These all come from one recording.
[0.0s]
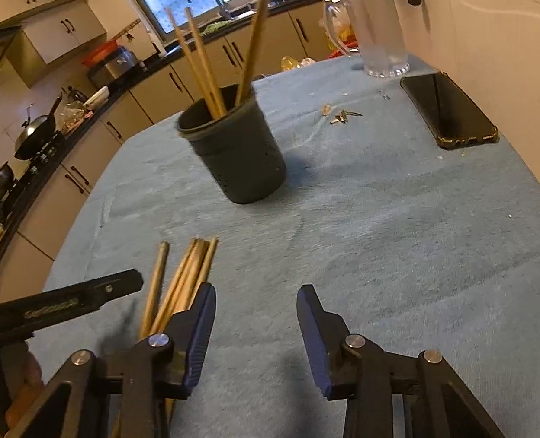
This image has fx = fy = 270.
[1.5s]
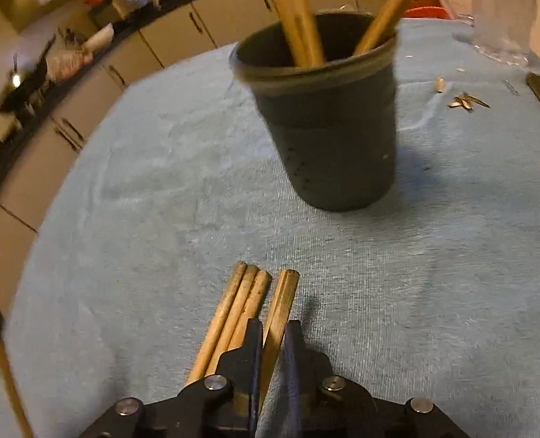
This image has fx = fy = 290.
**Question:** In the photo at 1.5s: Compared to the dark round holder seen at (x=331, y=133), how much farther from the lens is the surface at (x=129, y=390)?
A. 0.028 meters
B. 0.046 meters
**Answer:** A

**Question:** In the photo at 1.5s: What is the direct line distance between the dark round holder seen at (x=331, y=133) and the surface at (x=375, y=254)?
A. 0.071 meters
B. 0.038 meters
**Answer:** A

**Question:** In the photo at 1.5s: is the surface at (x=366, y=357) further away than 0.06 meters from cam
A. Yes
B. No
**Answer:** A

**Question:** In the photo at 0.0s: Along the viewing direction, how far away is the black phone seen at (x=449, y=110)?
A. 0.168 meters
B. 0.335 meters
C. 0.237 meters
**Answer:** C

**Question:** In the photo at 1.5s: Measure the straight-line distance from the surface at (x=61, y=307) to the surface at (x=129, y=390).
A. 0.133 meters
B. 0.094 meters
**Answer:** A

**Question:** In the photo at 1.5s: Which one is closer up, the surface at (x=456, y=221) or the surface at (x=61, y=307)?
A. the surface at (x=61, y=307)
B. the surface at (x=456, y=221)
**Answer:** B

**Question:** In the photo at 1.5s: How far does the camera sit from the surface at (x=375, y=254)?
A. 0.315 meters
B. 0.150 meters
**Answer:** B

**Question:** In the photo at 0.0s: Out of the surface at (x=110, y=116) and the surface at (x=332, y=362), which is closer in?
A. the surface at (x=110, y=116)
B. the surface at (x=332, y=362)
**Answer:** B

